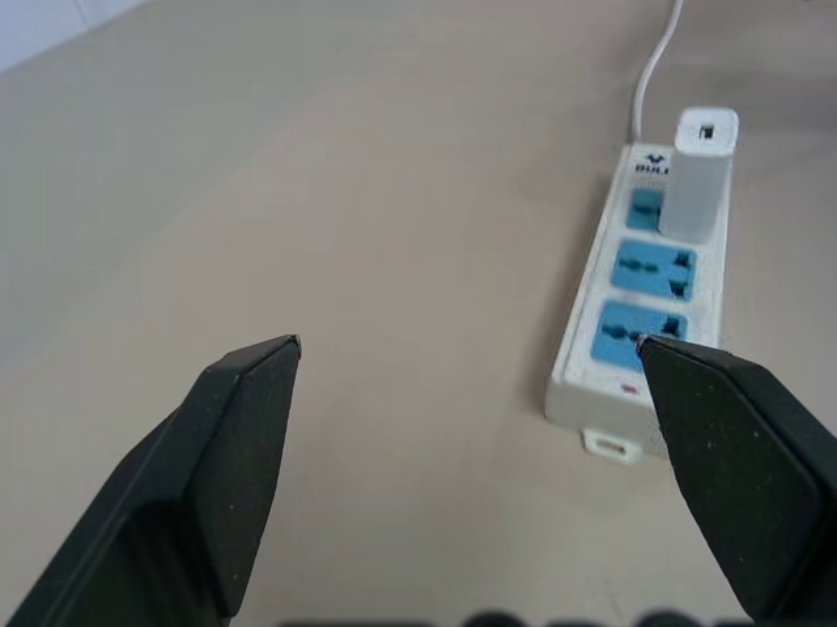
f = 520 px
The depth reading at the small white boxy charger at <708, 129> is 21.8 cm.
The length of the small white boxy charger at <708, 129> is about 5.9 cm.
